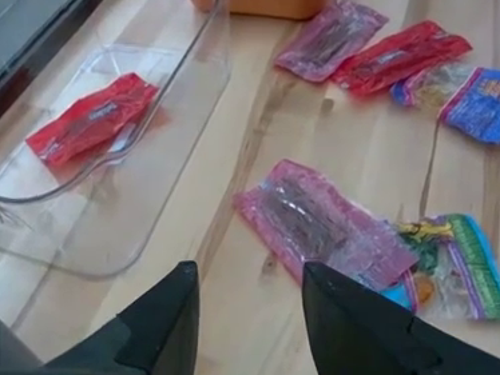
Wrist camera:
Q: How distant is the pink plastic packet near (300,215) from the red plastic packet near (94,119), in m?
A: 0.186 m
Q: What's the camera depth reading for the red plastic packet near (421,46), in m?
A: 0.361 m
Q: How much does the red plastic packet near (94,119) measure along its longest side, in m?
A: 0.112 m
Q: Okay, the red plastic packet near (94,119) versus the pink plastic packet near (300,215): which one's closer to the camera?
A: the pink plastic packet
